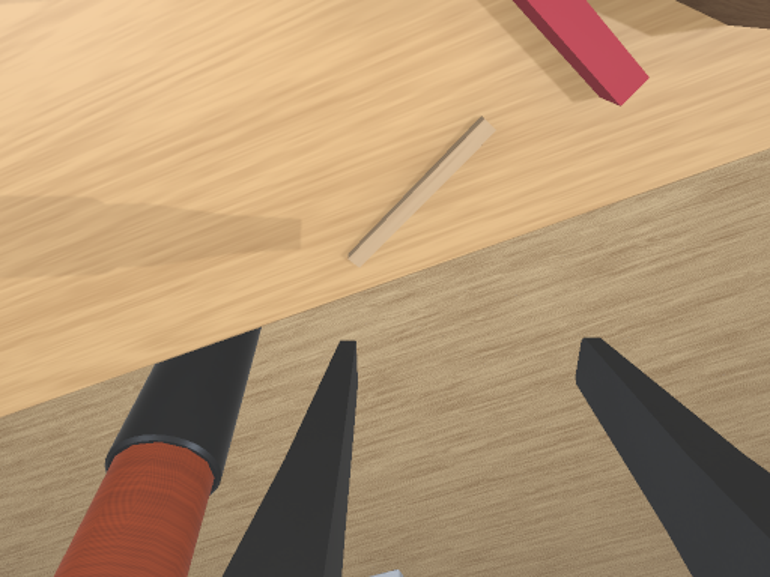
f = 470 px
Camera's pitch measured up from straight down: 32°
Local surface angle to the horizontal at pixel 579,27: 0°
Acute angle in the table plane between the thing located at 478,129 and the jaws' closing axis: 47°
